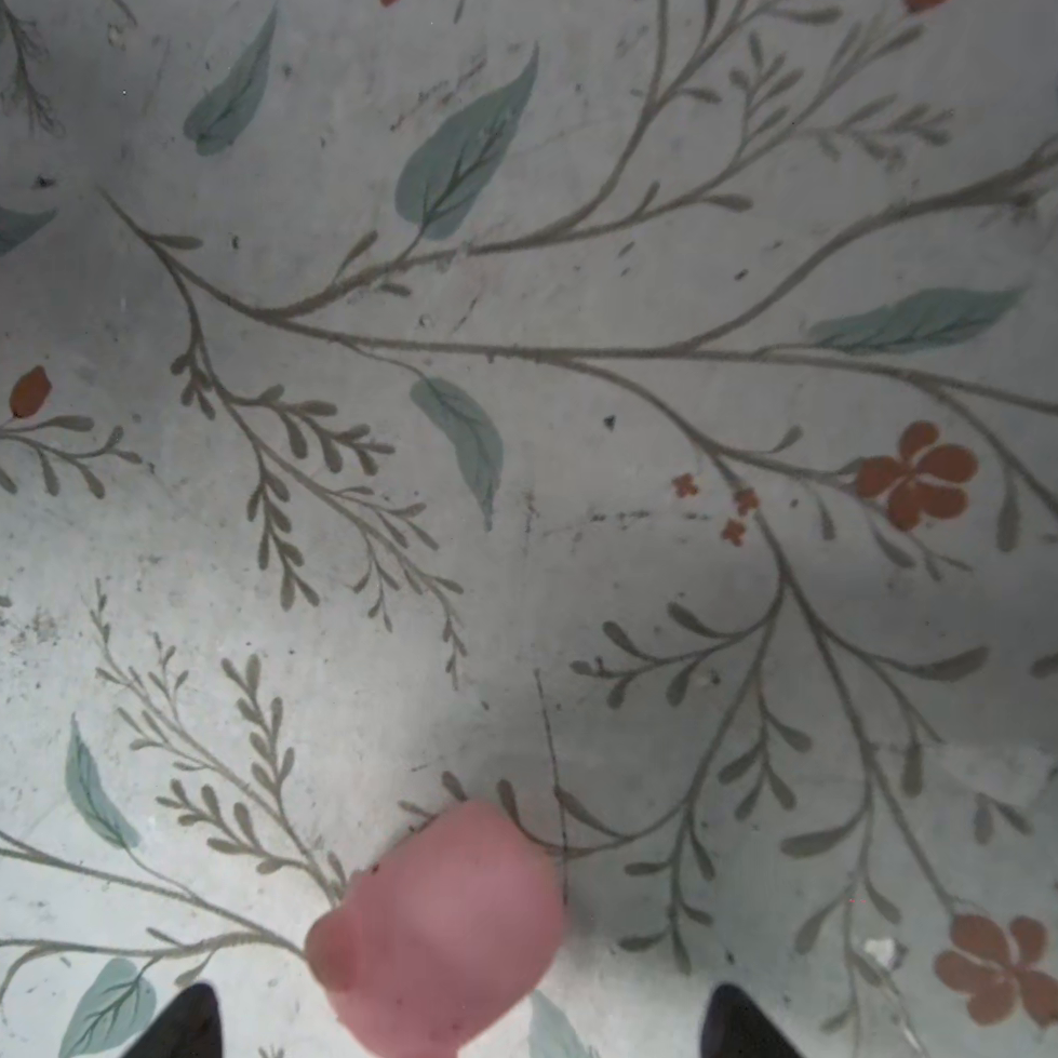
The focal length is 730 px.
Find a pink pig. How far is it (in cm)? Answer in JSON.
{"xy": [431, 952], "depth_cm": 11.1}
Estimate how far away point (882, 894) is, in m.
0.118
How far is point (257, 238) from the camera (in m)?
0.134
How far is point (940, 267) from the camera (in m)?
0.108
